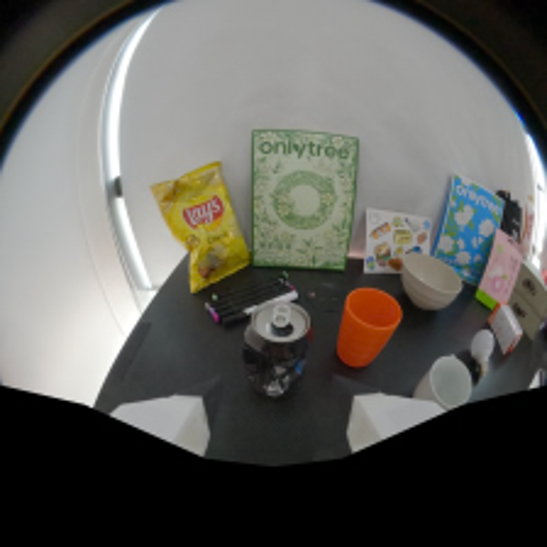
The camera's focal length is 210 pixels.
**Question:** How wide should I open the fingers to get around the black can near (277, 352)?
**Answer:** That'd be about 5.9 cm.

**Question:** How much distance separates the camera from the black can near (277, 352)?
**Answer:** Roughly 17.6 cm from the viewpoint.

